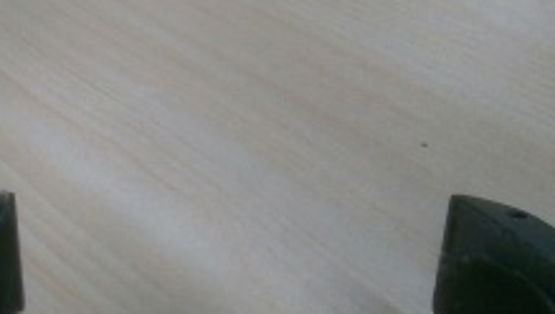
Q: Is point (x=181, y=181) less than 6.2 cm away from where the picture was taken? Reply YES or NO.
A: NO
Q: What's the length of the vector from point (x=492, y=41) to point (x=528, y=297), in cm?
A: 10.5 cm
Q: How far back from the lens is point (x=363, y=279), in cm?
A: 13.0 cm
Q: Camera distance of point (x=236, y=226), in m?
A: 0.135 m
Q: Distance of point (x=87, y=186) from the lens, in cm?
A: 13.7 cm
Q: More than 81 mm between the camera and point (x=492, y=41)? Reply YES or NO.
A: YES
